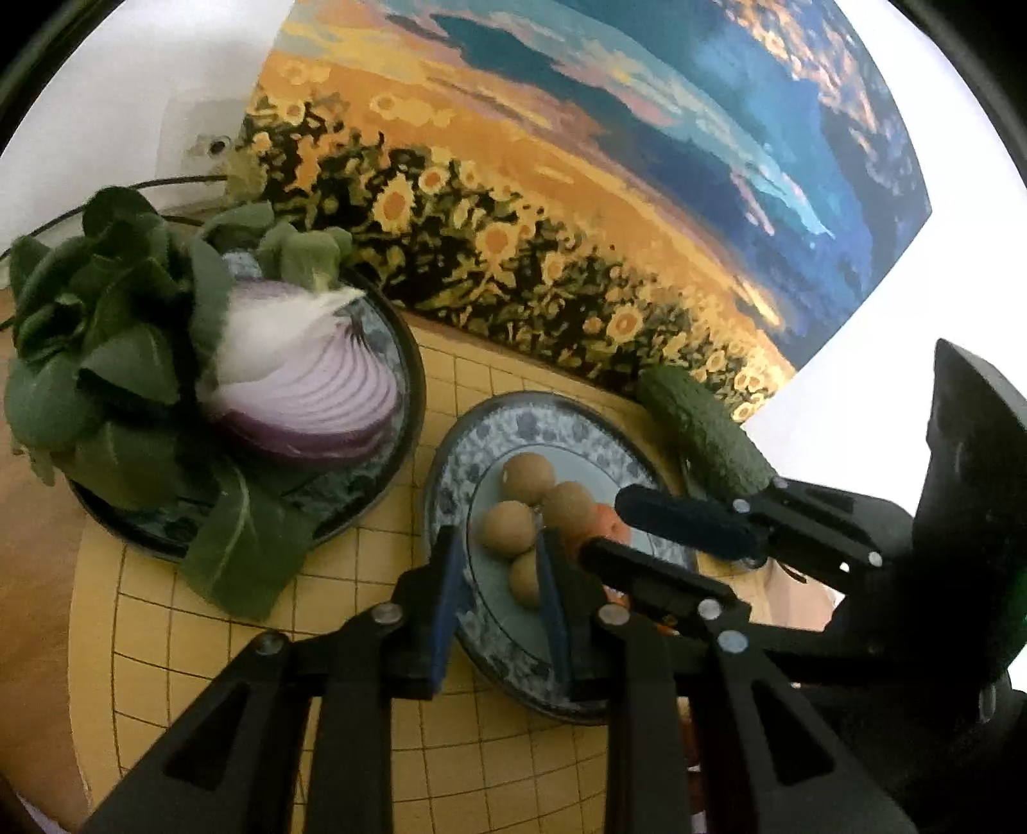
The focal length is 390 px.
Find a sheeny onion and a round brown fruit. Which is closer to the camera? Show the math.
Sheeny onion: at (329, 403), depth ~ 11.0 cm
Round brown fruit: at (529, 476), depth ~ 17.4 cm
Compare the depths: 11.0 < 17.4
Closer: sheeny onion
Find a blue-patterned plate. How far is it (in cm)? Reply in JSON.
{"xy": [586, 450], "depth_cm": 23.4}
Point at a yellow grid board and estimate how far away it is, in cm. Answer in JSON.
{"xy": [475, 763], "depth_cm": 11.5}
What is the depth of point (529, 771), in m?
0.121
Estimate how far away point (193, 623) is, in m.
0.094
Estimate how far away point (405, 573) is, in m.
0.096
